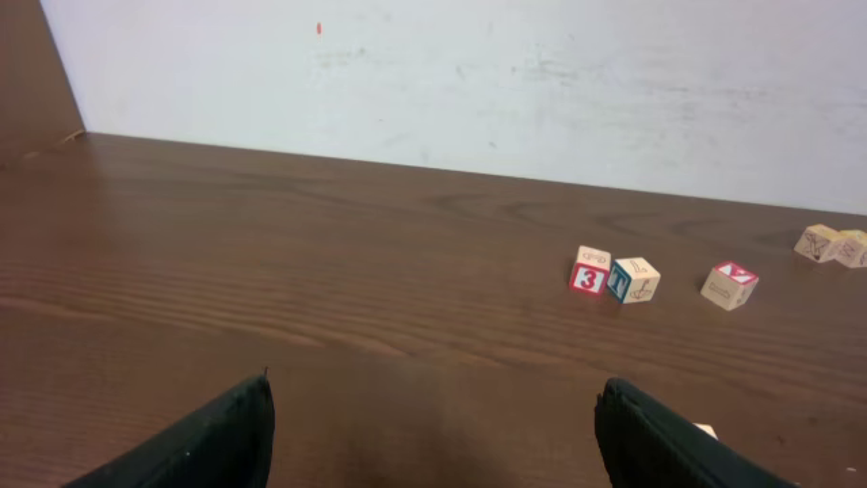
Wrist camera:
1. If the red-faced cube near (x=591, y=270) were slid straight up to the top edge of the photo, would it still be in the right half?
yes
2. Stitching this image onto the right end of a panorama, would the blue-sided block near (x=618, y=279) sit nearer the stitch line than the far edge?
no
